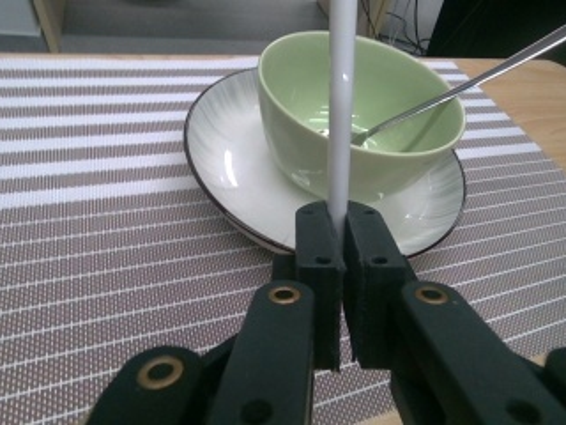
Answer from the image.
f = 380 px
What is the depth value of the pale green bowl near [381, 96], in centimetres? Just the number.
26.4
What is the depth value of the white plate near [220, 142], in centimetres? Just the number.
25.4
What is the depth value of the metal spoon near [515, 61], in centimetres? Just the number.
21.6
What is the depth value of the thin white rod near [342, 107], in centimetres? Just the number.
9.2
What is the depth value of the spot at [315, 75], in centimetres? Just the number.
25.8
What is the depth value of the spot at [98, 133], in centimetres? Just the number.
25.8
